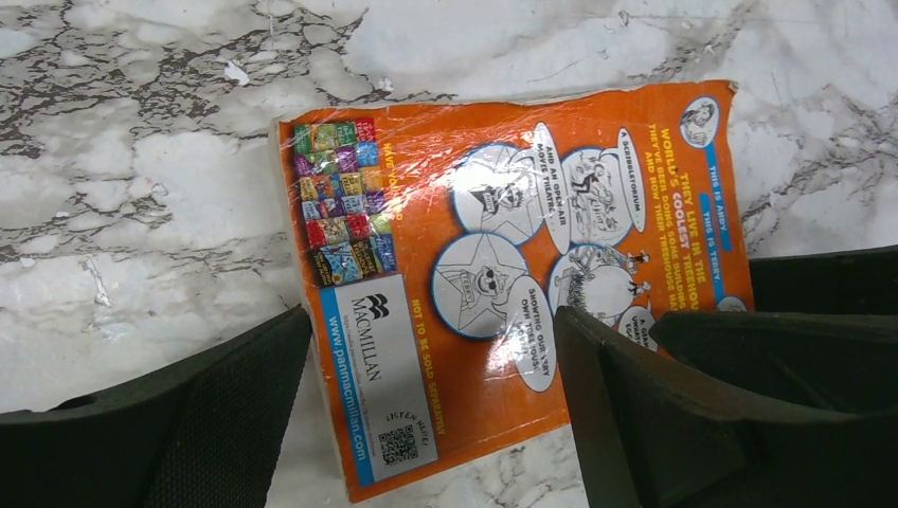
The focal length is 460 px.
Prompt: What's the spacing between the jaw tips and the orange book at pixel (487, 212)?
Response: Something like 1.8 inches.

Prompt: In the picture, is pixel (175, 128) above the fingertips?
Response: Yes.

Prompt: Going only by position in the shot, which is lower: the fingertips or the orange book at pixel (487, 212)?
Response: The fingertips are lower in the shot.

